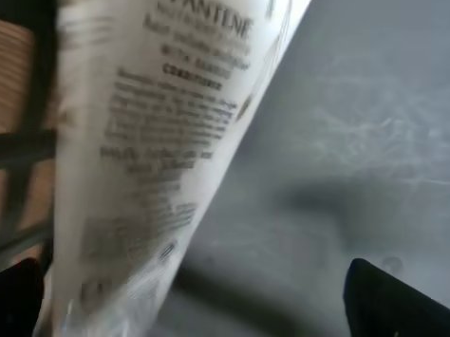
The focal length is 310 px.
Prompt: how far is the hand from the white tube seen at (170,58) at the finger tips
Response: My estimate: 6.5 cm.

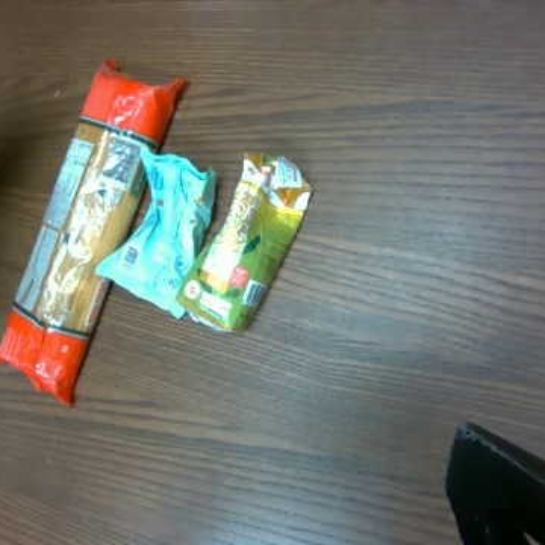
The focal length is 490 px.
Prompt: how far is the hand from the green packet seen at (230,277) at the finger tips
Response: My estimate: 27.5 cm.

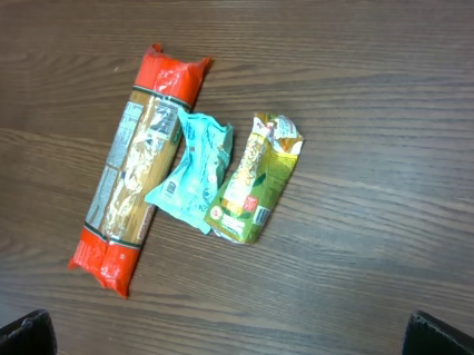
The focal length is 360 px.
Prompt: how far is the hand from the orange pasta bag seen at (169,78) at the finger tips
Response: My estimate: 38.3 cm.

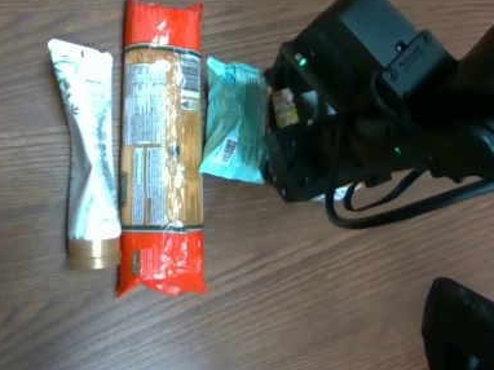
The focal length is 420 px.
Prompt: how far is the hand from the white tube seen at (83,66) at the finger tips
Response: My estimate: 34.1 cm.

